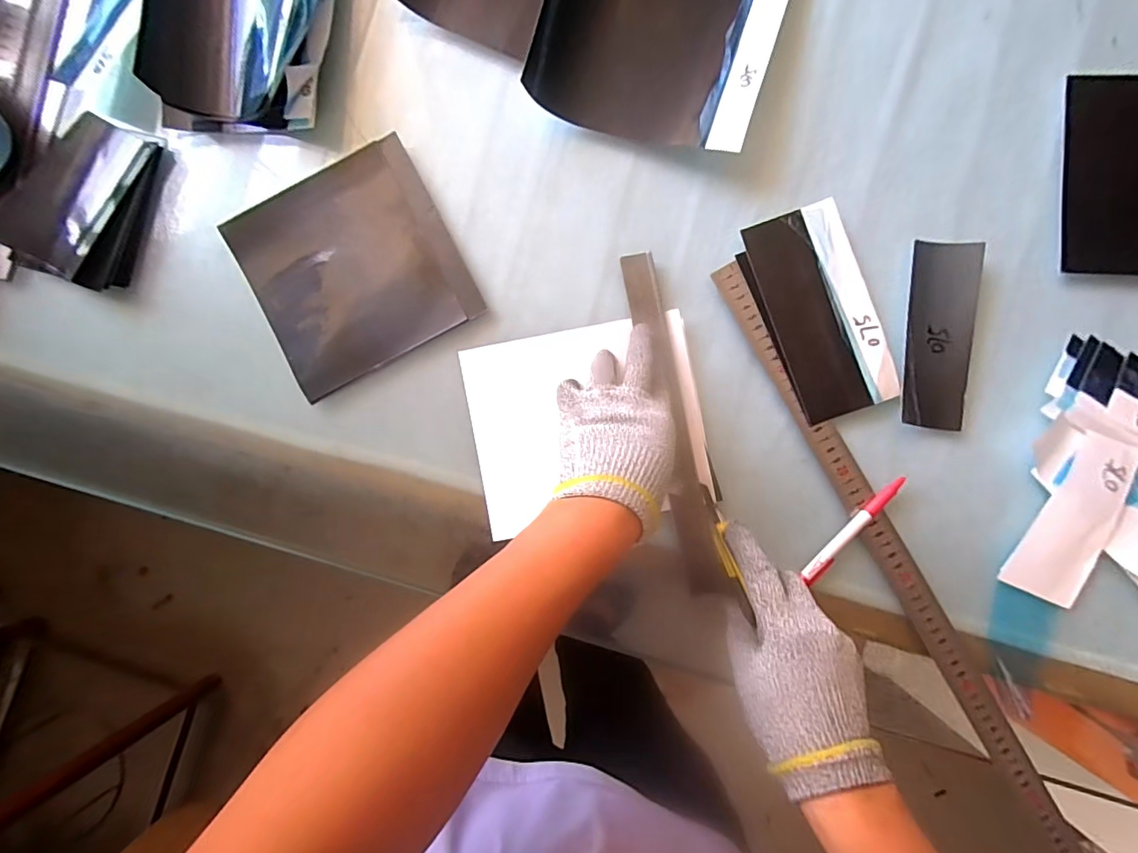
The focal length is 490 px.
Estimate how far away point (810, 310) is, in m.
0.409
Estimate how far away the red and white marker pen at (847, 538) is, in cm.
40.7
